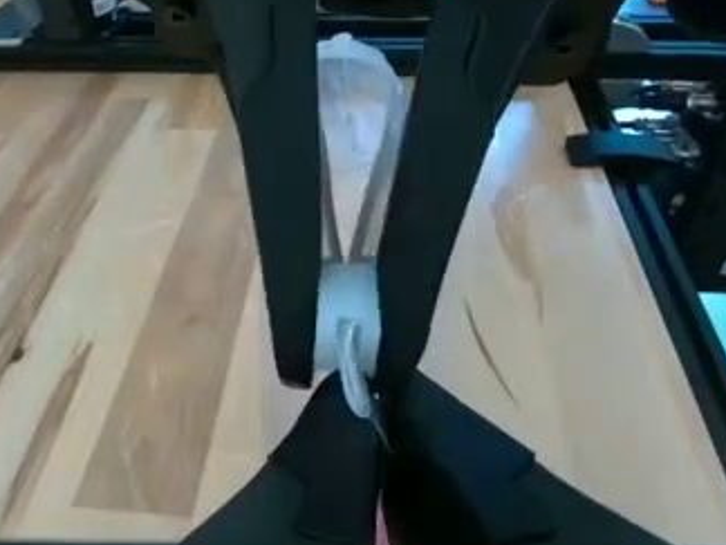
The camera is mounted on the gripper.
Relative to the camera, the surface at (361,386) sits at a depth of 9.1 cm.
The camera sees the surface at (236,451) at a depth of 26.8 cm.
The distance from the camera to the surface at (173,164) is 42.8 cm.
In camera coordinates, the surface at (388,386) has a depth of 9.3 cm.
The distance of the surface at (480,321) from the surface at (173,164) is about 21.2 cm.
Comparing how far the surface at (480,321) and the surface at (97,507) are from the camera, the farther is the surface at (480,321).
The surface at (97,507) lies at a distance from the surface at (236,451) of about 5.3 cm.
